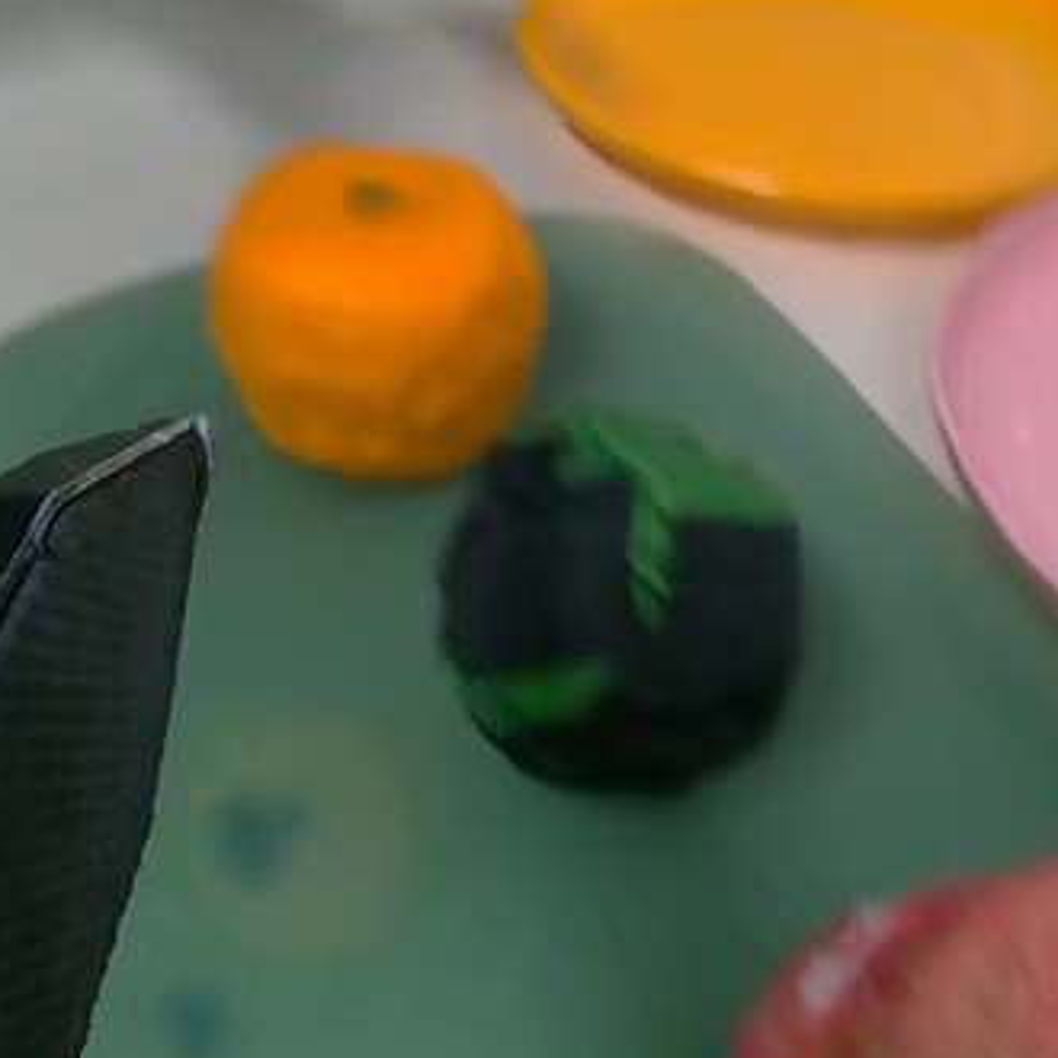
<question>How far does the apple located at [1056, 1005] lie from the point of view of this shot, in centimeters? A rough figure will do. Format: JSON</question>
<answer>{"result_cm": 14}</answer>
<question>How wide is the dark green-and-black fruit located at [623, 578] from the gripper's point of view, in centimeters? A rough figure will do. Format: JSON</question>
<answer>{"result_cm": 6}</answer>
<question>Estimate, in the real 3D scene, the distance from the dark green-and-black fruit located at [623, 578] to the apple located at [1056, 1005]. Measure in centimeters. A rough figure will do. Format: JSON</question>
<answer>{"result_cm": 8}</answer>
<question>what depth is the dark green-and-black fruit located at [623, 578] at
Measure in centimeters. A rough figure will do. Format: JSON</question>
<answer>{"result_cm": 20}</answer>
